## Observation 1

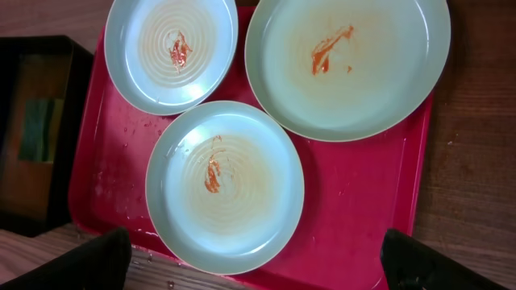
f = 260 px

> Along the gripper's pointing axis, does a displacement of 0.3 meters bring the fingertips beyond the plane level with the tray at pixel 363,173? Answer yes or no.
yes
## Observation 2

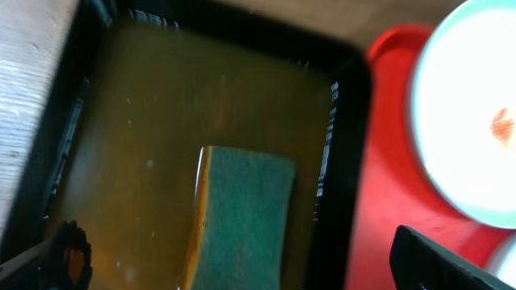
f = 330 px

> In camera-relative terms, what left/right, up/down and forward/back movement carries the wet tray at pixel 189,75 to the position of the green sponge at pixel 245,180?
right: 0.037 meters, down: 0.066 meters and back: 0.029 meters
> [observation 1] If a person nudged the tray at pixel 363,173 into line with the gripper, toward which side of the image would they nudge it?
left
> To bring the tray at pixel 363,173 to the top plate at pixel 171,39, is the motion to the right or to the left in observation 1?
left
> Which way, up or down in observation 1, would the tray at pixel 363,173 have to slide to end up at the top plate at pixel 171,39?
up
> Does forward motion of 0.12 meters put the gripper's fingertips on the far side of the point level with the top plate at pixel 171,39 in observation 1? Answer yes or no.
no
